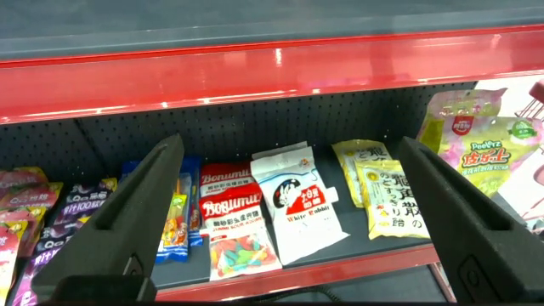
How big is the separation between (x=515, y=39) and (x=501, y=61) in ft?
0.057

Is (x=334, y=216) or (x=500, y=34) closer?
(x=500, y=34)

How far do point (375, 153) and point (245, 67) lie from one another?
0.559 meters

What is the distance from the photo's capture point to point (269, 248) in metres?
0.516

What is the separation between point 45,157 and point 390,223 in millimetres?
751

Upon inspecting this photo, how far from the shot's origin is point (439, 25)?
203mm

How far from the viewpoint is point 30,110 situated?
0.184m

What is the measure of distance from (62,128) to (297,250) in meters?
0.547

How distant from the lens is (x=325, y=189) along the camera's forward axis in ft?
1.901

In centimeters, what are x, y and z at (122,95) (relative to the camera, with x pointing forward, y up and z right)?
(18.9, 4.2, -10.2)

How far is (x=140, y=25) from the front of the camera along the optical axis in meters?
0.210

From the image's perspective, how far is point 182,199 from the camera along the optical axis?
1.868ft

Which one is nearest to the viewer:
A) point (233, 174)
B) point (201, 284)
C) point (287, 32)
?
point (287, 32)

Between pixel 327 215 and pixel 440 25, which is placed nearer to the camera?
pixel 440 25

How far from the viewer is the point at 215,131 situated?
0.645 m

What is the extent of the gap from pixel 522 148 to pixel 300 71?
1.751ft

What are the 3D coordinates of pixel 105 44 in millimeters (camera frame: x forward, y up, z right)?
(180, 74, -109)

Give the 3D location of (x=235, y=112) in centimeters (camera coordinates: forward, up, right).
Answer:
(62.7, 10.1, -8.4)

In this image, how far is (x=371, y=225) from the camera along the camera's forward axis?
21.85 inches

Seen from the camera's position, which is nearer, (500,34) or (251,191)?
(500,34)

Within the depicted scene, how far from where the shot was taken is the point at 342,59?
20.0cm

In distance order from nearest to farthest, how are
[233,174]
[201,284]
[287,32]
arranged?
[287,32] → [201,284] → [233,174]

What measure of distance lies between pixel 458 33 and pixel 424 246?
458 millimetres
